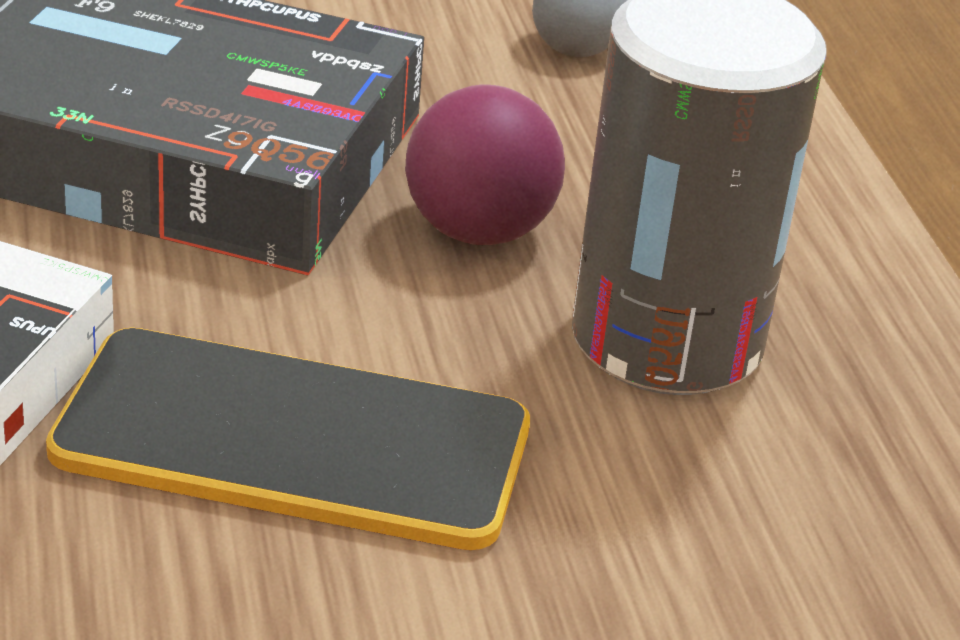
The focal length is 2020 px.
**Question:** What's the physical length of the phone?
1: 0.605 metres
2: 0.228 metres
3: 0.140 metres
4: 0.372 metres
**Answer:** 3

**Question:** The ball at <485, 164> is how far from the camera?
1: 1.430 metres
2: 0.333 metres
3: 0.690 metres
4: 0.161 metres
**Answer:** 3

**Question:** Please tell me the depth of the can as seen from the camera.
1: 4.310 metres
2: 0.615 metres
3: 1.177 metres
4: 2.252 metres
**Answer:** 2

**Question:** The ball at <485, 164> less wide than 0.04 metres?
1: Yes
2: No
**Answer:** 2

